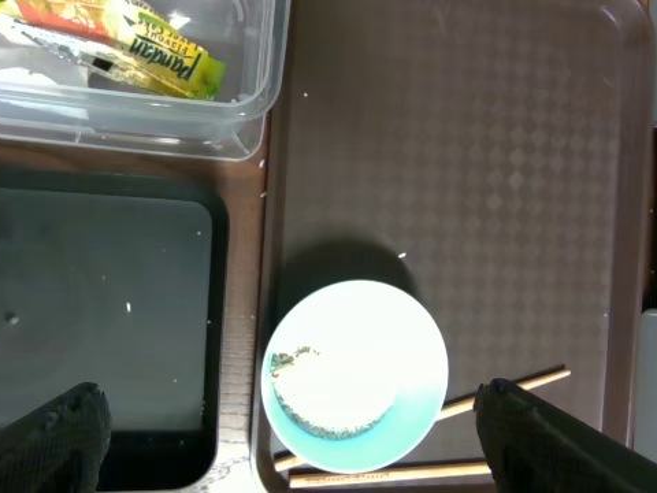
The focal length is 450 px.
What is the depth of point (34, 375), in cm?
28.6
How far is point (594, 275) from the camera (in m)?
0.355
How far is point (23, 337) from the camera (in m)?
0.285
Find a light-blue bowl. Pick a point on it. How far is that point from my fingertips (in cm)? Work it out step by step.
Where the fingertips would meet: pixel (285, 404), depth ≈ 9.5 cm
Light-blue bowl: pixel (357, 310), depth ≈ 30.7 cm
Forward = object depth - fingertip depth = 30.7 - 9.5 = 21.2 cm
Right of the fingertips ≈ 4.8 cm
Down from the fingertips ≈ 1.0 cm
Straight-line distance = √(forward² + right² + down²) = √(21.2² + 4.8² + 1.0²) = 21.8 cm
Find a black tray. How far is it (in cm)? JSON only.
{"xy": [29, 219], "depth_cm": 28.6}
